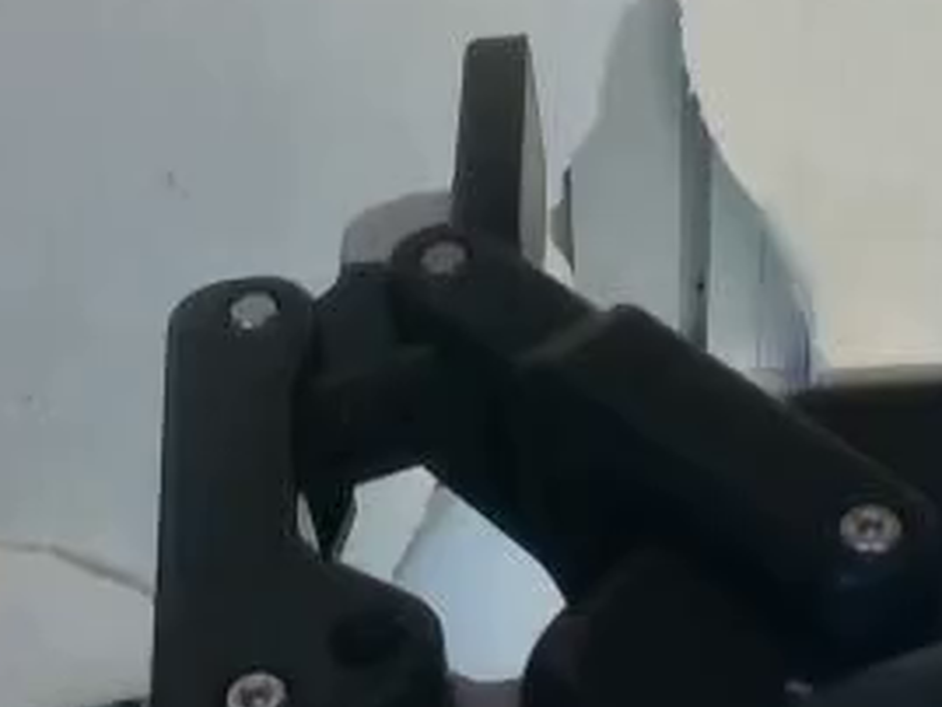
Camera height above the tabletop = 46.0 cm
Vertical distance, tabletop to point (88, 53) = 0.0 cm
